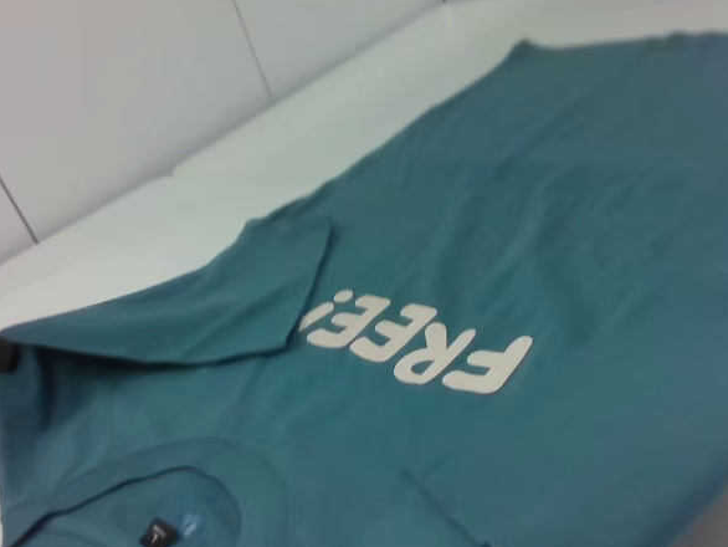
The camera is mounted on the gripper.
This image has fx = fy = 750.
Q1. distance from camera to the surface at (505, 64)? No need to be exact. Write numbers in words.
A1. Thirty-five inches.

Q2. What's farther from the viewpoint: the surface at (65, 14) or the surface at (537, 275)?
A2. The surface at (65, 14).

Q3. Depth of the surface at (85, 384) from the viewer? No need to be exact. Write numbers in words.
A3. Twenty-one inches.

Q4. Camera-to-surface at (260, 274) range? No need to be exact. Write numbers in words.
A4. Twenty-three inches.

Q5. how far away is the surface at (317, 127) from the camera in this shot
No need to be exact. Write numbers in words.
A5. Thirty-six inches.

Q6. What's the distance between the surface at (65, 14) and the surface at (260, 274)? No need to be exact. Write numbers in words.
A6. Twenty inches.

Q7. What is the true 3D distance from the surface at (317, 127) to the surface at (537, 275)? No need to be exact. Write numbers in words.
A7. Twenty-one inches.

